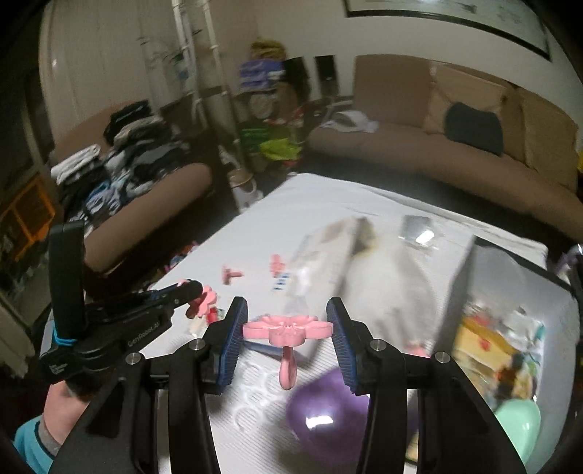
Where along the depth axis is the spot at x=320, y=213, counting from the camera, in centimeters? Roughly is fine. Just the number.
56
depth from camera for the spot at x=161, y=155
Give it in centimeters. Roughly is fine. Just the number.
87
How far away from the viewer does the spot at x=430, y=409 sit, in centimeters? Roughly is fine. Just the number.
5
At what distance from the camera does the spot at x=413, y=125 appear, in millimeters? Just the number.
1110
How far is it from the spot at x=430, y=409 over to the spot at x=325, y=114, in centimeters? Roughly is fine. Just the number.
140
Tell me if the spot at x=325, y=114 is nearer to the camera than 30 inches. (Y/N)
N.
